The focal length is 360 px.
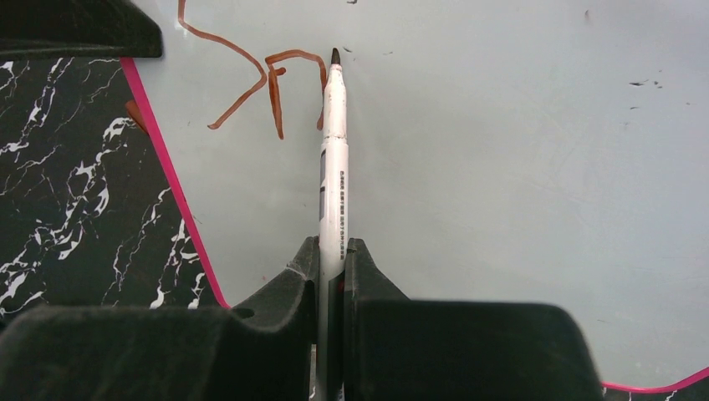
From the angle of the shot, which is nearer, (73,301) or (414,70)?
(414,70)

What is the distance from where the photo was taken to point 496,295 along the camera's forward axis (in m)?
0.226

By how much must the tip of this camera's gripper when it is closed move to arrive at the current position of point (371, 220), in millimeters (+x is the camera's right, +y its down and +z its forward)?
(17, -9, 44)

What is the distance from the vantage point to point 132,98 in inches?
14.58

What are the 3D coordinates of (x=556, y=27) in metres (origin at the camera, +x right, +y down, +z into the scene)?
(0.067, -0.059, 0.119)

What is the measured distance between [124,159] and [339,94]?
1.053ft

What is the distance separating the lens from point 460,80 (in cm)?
13.5

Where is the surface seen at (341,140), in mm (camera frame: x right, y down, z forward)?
(-5, -22, 126)

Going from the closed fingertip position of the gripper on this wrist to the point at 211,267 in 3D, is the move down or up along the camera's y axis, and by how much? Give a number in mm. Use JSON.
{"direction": "down", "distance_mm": 25}

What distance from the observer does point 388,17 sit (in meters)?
0.123

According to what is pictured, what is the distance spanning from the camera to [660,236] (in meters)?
0.177

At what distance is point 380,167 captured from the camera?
0.168m

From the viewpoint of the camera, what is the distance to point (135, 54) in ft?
0.455

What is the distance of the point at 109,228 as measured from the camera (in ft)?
1.131

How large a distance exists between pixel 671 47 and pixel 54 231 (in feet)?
1.521

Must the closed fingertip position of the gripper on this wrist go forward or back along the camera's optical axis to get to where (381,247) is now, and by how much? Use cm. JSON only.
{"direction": "forward", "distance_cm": 5.8}

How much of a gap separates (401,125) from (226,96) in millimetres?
76

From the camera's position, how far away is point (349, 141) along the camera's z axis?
161 mm

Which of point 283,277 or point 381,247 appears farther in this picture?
point 381,247

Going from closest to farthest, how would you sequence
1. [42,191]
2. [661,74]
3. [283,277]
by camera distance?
[283,277] < [661,74] < [42,191]

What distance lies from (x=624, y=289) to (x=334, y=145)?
195mm

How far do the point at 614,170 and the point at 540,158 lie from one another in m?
0.033

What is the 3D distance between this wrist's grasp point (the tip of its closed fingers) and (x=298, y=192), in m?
0.051

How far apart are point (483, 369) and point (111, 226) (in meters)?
0.399

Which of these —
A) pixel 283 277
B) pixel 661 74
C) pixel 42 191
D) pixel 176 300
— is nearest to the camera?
pixel 283 277

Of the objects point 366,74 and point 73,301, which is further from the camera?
point 73,301

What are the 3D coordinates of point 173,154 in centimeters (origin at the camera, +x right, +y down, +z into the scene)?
(-9.1, -2.5, 18.2)
